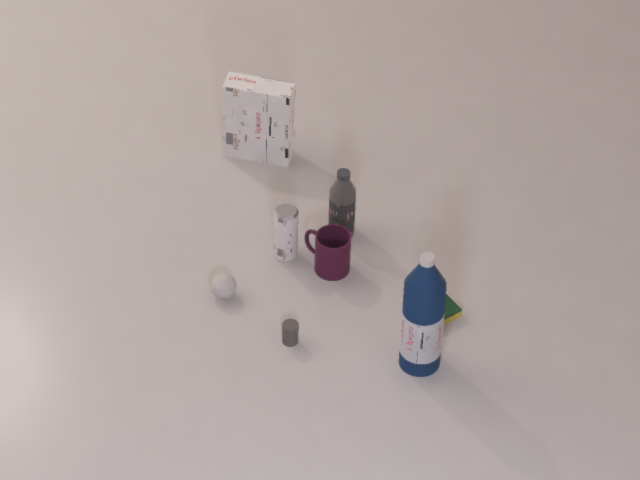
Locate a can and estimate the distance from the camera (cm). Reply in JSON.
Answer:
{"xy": [286, 232], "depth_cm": 533.9}

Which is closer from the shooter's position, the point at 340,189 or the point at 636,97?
the point at 340,189

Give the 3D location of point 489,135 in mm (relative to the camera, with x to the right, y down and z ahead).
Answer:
(396, -244, 5729)

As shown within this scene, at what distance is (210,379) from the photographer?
16.875 ft

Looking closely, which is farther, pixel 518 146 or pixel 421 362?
pixel 518 146

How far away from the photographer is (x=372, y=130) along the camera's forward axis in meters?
5.731

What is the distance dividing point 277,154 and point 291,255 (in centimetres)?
31.8

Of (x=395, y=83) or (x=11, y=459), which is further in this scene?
(x=395, y=83)

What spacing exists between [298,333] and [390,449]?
356 millimetres

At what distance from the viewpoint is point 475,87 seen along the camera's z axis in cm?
585.3

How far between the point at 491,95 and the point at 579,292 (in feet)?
2.227

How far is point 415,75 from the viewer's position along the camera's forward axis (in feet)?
19.291

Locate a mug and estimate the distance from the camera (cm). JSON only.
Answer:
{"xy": [331, 251], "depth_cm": 530.2}

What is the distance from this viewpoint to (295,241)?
537.2 centimetres

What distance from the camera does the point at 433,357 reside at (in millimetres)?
5134

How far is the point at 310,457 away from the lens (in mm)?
4994

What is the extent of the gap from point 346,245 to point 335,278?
0.093 metres

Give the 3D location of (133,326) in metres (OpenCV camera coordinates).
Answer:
(-0.400, 0.185, 5.250)

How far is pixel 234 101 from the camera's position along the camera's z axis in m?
5.531
